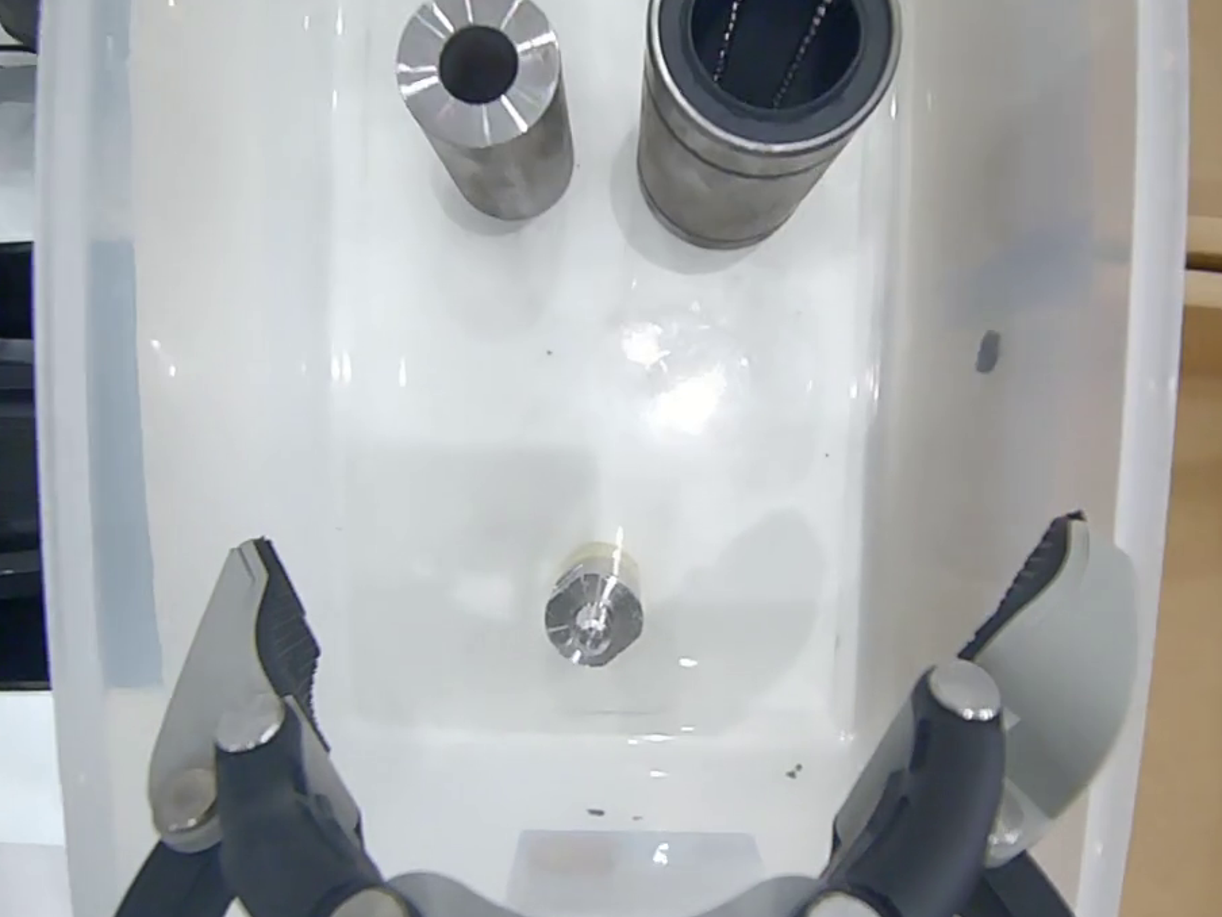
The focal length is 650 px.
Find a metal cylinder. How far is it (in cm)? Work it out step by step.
Position in the image: (480, 61)
Edge pixels: (411, 112), (562, 91)
Span in pixels = √((562 − 411)² + (112 − 91)²) = 152 px
Actual span ≈ 3.6 cm
Depth = focal length × actual span ÷ span in pixels = 650 × 3.6 ÷ 152 = 15.4 cm
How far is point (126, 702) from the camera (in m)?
0.12
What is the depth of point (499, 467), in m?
0.21
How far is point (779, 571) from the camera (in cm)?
21.2
